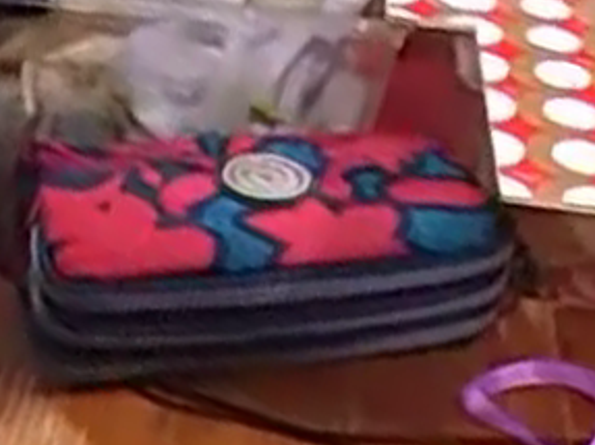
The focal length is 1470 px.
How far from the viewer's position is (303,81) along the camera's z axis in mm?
624

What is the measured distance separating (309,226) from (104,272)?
0.077 meters

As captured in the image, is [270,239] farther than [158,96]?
No

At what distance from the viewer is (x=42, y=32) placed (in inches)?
24.70

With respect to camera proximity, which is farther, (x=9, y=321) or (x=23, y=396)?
(x=9, y=321)

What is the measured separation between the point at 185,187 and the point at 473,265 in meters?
0.110

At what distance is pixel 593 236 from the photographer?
59.6 cm

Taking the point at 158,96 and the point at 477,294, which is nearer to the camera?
the point at 477,294

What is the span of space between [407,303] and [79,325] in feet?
0.391

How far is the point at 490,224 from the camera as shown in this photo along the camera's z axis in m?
0.547

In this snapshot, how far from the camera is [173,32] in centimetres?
61.3

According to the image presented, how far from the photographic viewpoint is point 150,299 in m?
0.512

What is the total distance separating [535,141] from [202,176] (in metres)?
0.129

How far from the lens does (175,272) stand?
51.0 cm

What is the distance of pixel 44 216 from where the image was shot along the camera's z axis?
0.523 metres

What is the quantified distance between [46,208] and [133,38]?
4.47 inches

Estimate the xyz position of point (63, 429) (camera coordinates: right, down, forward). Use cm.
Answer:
(-8.3, 7.3, 51.6)

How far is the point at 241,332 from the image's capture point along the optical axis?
0.523 meters

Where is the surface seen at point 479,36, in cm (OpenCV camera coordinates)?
(7.1, -7.3, 57.7)

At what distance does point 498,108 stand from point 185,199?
118 millimetres

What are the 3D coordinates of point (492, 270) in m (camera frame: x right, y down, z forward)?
(0.072, 0.018, 0.546)
